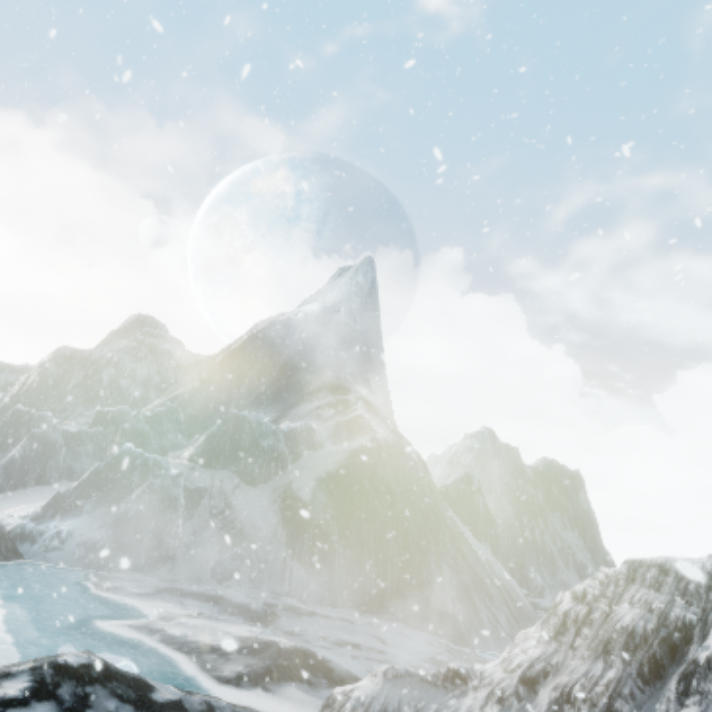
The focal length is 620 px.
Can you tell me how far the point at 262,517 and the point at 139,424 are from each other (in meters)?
18.9

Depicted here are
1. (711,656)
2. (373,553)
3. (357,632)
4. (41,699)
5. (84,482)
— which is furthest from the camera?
(373,553)

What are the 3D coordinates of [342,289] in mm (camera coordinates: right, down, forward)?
(-1924, -6709, 67991)

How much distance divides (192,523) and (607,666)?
78.2ft

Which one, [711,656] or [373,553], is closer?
[711,656]

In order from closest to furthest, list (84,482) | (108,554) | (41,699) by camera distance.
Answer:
1. (41,699)
2. (108,554)
3. (84,482)

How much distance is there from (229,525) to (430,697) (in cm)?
2128

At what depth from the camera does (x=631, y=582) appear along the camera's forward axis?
45.5 ft

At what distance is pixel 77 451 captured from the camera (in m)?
42.0

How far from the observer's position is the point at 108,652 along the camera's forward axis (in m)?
13.9

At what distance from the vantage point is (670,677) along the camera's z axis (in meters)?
11.8

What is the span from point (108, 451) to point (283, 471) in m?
15.4

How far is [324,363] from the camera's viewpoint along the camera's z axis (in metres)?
56.2

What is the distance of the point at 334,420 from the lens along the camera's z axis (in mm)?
46027

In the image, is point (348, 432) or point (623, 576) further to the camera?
point (348, 432)

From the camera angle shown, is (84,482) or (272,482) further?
(272,482)

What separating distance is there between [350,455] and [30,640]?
26.9 meters

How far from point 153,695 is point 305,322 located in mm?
54450

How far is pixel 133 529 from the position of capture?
28.1m

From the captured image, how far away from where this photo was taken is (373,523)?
34.8 m

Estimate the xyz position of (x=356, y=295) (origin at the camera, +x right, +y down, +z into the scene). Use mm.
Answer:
(-453, -5962, 66855)

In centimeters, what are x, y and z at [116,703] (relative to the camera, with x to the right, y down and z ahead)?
(-358, 519, 860)

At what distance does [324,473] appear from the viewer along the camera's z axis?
37930mm
